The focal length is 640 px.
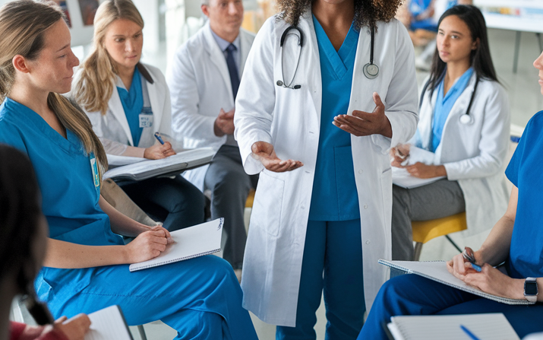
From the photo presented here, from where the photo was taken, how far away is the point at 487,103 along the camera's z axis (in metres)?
2.70

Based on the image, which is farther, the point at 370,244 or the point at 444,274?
the point at 370,244

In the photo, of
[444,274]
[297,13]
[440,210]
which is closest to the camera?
[444,274]

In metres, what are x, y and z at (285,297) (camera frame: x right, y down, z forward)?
(0.04, 0.40, 2.02)

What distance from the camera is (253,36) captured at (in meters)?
3.64

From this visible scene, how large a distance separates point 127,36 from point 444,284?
71.2 inches

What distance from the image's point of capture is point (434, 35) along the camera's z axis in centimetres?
770

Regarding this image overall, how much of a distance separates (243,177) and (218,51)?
80 centimetres

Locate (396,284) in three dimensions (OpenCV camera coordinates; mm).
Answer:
(328, 299, 1694)

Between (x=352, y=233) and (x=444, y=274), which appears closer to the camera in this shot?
(x=444, y=274)

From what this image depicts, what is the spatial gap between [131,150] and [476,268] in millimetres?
1692

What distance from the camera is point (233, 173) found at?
2.87m

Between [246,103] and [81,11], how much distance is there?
3.00 metres

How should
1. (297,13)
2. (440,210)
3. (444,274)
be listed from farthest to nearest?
1. (440,210)
2. (297,13)
3. (444,274)

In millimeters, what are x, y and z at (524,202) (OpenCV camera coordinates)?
(691, 89, 1754)

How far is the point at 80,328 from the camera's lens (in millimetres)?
1275

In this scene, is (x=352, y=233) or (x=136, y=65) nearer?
(x=352, y=233)

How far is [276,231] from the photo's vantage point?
6.55 ft

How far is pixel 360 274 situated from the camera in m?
2.05

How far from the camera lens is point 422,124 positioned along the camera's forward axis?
2.96 meters

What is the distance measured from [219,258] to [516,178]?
2.88ft

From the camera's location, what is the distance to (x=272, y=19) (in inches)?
78.6

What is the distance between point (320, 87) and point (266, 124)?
23cm
